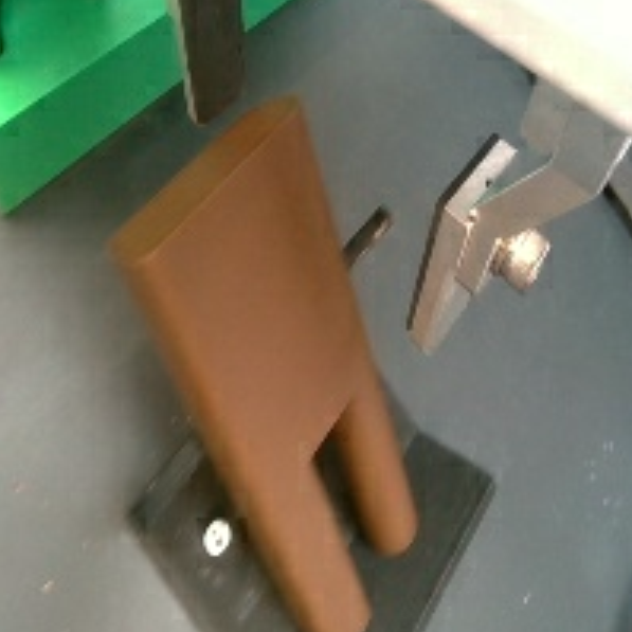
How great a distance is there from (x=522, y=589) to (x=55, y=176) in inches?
10.82

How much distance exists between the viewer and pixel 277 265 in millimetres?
139

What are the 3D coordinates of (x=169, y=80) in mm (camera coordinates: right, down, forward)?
(-73, -88, 239)

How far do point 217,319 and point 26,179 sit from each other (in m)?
0.128

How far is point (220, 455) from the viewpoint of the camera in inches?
5.66

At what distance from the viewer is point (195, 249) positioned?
11.9cm

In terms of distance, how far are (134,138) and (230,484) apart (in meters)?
0.146

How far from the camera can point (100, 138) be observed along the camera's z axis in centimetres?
22.3

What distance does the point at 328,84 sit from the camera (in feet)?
0.928

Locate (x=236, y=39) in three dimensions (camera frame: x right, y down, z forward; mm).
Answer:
(-25, -65, 151)

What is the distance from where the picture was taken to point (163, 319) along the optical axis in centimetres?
12.0

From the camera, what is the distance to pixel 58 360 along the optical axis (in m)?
0.203

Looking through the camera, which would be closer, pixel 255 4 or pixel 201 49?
pixel 201 49

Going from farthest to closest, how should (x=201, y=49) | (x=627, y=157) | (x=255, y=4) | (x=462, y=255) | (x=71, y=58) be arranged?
(x=627, y=157) > (x=255, y=4) > (x=71, y=58) > (x=201, y=49) > (x=462, y=255)

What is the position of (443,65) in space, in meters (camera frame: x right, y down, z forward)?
(0.082, -0.122, 0.319)

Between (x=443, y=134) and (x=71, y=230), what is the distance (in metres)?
0.216

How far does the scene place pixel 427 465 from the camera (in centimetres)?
23.9

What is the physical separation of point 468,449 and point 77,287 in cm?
20.3

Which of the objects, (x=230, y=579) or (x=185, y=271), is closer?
(x=185, y=271)

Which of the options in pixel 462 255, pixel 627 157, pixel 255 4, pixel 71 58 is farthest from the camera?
pixel 627 157

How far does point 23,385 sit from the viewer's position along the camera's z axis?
7.73 inches

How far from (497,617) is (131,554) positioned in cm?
17.8

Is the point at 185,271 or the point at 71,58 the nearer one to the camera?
the point at 185,271
